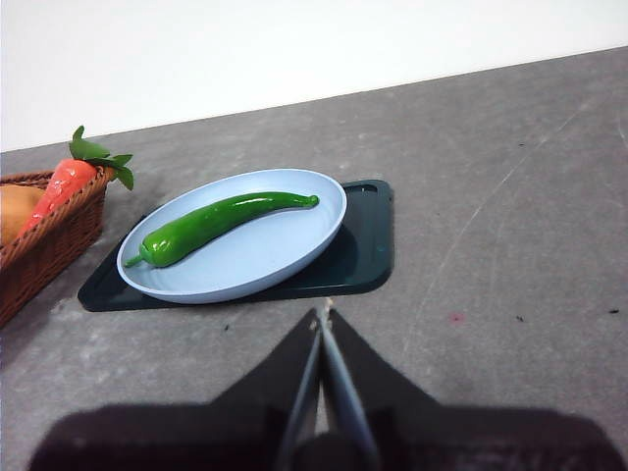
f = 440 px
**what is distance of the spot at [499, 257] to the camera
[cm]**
Roughly 31.6cm from the viewpoint.

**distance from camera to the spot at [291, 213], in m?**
The depth is 0.421m.

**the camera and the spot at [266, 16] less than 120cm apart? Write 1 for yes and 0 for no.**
1

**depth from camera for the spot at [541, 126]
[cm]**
It's about 47.2cm away.

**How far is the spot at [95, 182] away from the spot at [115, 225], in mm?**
Just about 65mm.

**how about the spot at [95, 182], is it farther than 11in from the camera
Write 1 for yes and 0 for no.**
1

